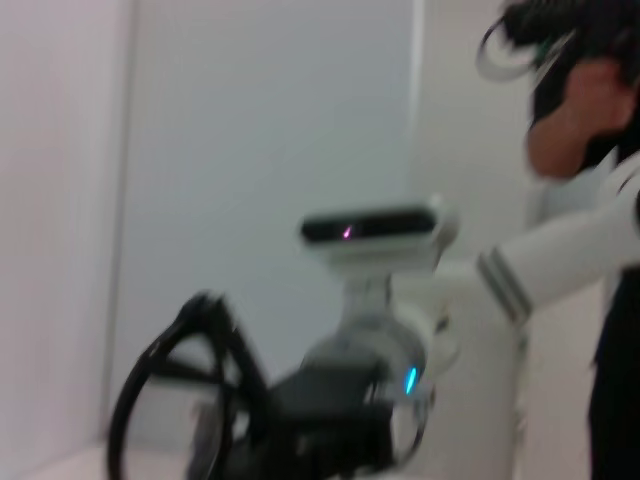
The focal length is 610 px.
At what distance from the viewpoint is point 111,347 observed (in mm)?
824

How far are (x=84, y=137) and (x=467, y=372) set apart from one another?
1296 millimetres

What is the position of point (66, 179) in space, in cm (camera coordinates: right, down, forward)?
(-27.8, -7.2, 69.3)

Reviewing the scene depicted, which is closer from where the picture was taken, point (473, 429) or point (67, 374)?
point (67, 374)

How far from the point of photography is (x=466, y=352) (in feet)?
5.582

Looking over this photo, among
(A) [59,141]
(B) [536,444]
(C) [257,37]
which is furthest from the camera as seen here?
(B) [536,444]

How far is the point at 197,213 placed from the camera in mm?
801

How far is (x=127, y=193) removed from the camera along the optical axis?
81.3 centimetres

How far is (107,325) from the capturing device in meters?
0.818

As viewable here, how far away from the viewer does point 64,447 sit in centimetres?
74.3

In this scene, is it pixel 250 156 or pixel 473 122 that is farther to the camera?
pixel 473 122

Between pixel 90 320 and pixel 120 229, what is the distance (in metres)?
0.126

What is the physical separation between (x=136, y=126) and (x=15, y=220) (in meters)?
0.244

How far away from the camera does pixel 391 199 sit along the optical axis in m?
0.764

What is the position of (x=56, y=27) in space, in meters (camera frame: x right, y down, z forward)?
(-0.275, -0.231, 0.658)

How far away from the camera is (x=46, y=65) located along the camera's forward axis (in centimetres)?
64.3

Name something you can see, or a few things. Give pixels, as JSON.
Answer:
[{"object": "black glasses", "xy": [125, 408]}, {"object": "person", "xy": [585, 130]}]

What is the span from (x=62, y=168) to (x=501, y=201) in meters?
1.387
